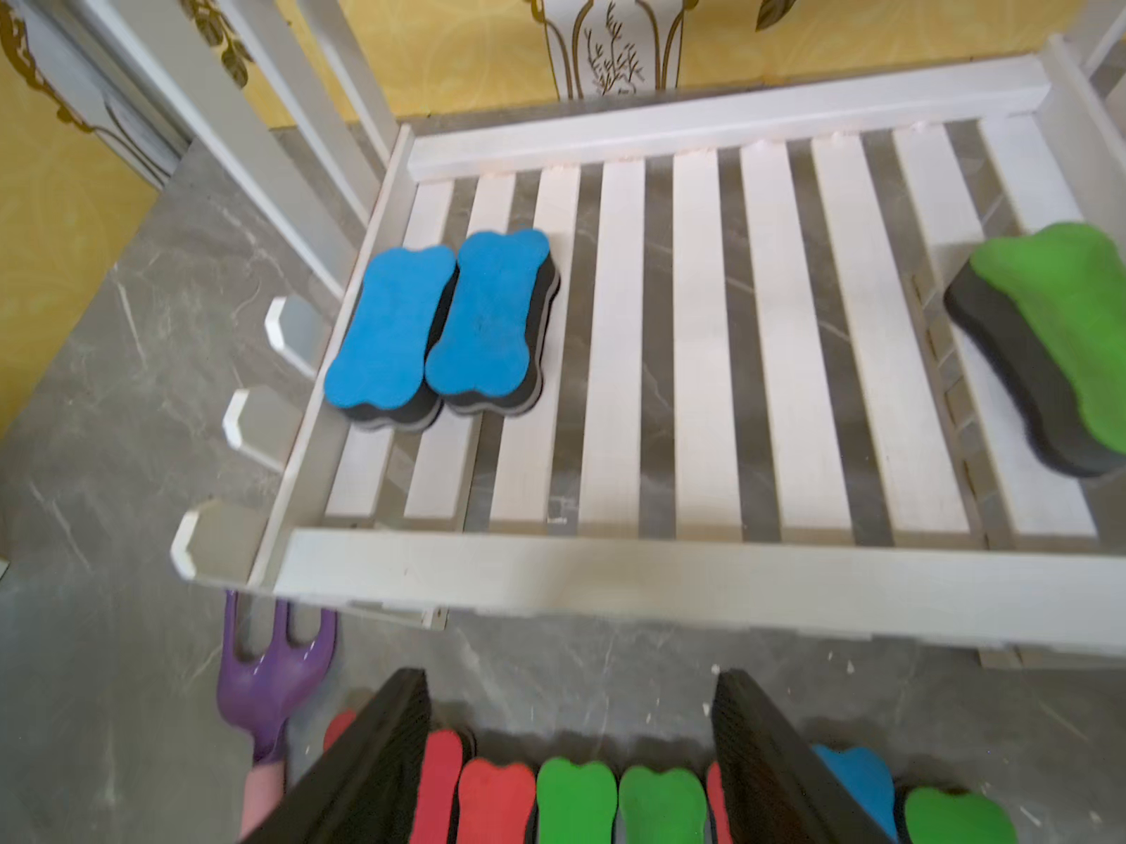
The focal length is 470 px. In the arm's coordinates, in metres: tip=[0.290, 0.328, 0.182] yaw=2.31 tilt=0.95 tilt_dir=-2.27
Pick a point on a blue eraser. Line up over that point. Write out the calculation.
Blue eraser: pixel (376, 388)
Spot straight below the gripper: (626, 690)
Error right in the image ≈ -0.073 m
Error up in the image ≈ 0.089 m
Image right, in the arm's axes = (cos(yaw), sin(yaw)) = (cos(2.31), sin(2.31)) = (-0.674, 0.739)
Image up, in the arm's axes = (-sin(yaw), cos(yaw)) = (-0.739, -0.674)
Move = error right × image right + error up × image up = -0.073 × (-0.674, 0.739) + 0.089 × (-0.739, -0.674) = (-0.017, -0.114) m
Target = tip + move = (0.290, 0.328) + (-0.017, -0.114) = (0.273, 0.214) m
Distance to move = √((-0.017)² + (-0.114)²) = 0.115 m
Lined up before the move (within 0.02 m)? 0.115 ≥ 0.02, so no
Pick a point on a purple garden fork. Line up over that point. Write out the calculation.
Purple garden fork: pixel (263, 687)
Spot straight below the gripper: (626, 690)
Error right in the image ≈ -0.208 m
Error up in the image ≈ -0.001 m
Image right, in the arm's axes = (cos(yaw), sin(yaw)) = (cos(2.31), sin(2.31)) = (-0.674, 0.739)
Image up, in the arm's axes = (-sin(yaw), cos(yaw)) = (-0.739, -0.674)
Move = error right × image right + error up × image up = -0.208 × (-0.674, 0.739) + (-0.001) × (-0.739, -0.674) = (0.141, -0.153) m
Target = tip + move = (0.290, 0.328) + (0.141, -0.153) = (0.431, 0.175) m
Distance to move = √(0.141² + (-0.153)²) = 0.208 m
Lined up before the move (within 0.02 m)? 0.208 ≥ 0.02, so no
